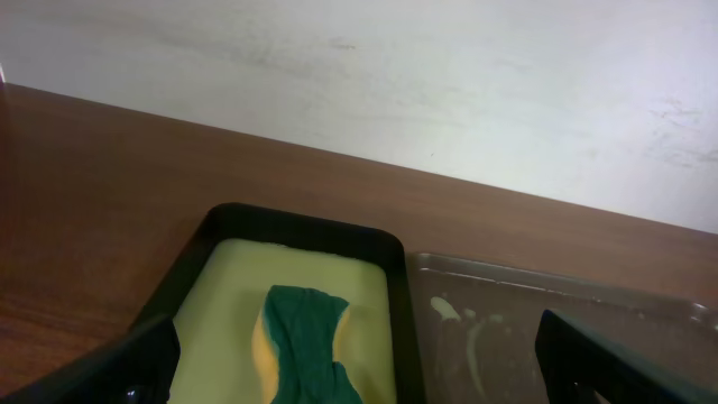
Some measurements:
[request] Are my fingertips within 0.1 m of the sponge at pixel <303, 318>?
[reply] no
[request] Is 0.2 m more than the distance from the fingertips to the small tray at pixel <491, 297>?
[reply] no
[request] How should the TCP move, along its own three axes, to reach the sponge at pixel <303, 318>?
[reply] 0.041 m left, 0.123 m down and 0.133 m forward
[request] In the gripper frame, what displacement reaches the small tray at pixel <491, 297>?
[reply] 0.140 m right, 0.188 m down and 0.232 m forward
